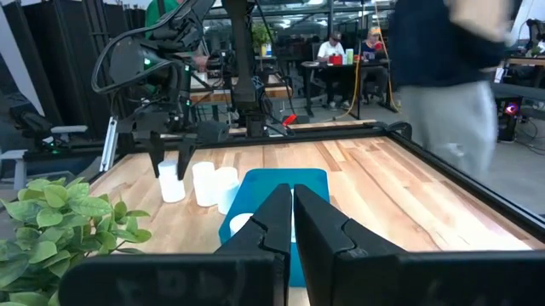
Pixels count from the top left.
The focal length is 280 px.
Tell me the distance between the camera and the spot at column 353, row 15. (in m) Leave out the unit.

4.22

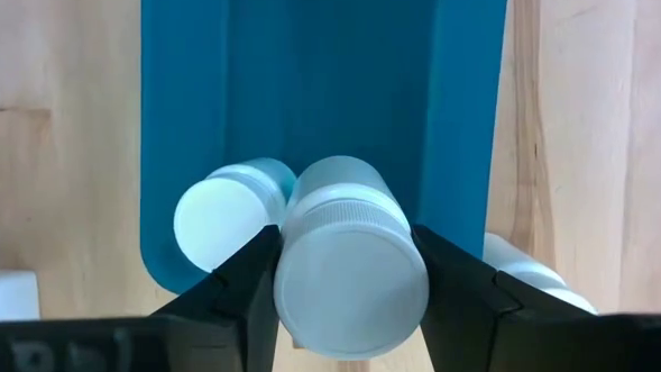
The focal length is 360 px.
Tell me the distance between the camera and the bottle at column 350, row 274. (in m) Leave out the unit.

0.09

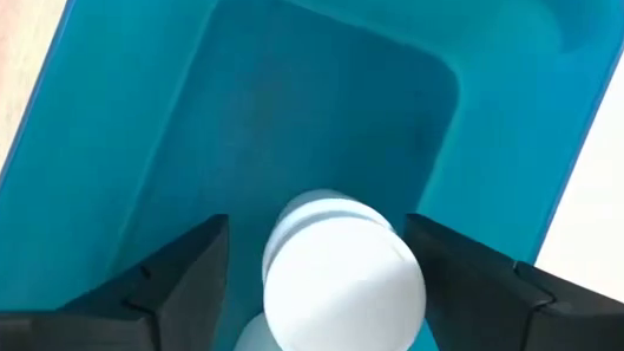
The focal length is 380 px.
Tell me the distance between the camera and the spot at column 610, row 13. (in m) Leave out the unit.

0.09

